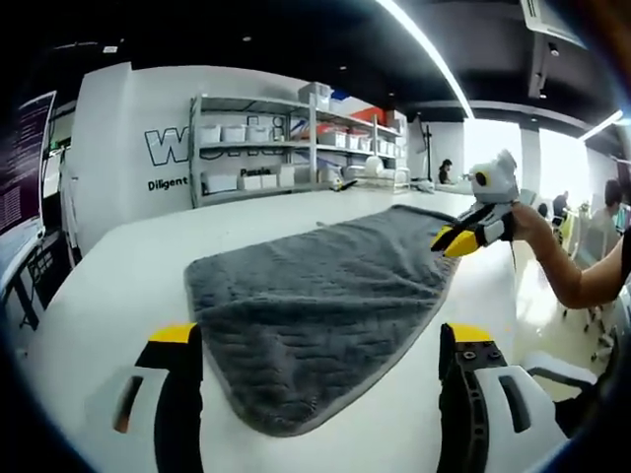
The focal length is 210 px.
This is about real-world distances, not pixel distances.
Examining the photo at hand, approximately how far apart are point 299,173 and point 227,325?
9.990 ft

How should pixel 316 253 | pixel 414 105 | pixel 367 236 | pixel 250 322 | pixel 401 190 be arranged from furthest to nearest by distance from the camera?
1. pixel 414 105
2. pixel 401 190
3. pixel 367 236
4. pixel 316 253
5. pixel 250 322

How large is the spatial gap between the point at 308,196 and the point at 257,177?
156.1 cm

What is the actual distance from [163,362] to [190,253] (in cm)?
36.5

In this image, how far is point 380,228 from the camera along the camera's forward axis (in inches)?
19.48

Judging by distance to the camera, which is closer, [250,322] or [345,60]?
[250,322]

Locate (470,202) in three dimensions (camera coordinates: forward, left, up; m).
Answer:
(1.093, -0.991, 0.216)

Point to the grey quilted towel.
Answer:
[315,304]

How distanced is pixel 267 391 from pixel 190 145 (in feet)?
9.097

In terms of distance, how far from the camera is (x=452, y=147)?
4966 millimetres

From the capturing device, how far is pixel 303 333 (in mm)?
176

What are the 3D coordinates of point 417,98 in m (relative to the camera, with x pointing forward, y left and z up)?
(3.916, -2.426, 3.399)

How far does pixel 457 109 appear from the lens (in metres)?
4.053

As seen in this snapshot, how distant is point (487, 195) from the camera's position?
233mm

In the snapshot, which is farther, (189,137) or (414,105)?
(414,105)

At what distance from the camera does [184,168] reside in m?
2.106

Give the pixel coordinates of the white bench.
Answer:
[118,296]

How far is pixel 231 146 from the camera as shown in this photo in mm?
2046

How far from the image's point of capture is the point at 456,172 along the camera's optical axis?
16.357 feet
